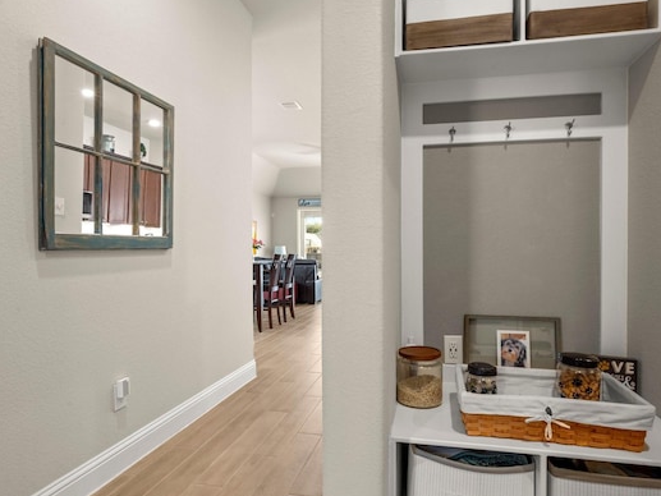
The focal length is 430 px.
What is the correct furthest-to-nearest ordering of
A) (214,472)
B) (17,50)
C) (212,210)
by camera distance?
(212,210)
(214,472)
(17,50)

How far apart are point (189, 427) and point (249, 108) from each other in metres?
2.46

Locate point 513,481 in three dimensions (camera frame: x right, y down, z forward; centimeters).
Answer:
(47, 60, 109)

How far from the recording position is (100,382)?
2.03 m

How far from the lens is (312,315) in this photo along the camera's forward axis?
7263 mm

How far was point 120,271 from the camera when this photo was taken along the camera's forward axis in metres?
2.17

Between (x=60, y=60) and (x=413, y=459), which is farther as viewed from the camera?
(x=60, y=60)

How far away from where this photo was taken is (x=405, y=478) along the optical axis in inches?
54.2

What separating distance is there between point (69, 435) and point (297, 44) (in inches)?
144

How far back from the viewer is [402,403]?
1369 millimetres

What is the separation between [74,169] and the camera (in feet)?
6.16

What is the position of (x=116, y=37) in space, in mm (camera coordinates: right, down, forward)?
(-1026, -1012, 2139)

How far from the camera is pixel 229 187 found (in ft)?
10.7

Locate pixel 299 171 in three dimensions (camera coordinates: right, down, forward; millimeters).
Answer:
(-769, -1929, 11066)

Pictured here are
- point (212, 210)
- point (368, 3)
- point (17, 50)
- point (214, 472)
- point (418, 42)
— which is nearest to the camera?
point (368, 3)

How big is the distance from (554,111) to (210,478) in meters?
2.14

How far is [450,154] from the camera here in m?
1.56

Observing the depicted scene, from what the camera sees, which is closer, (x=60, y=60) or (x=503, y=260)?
(x=503, y=260)

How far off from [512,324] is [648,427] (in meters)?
0.52

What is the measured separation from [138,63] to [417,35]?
159 cm

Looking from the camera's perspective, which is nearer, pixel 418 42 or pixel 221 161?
pixel 418 42

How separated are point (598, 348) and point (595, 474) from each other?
1.70ft

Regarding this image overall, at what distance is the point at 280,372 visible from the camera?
3807 mm
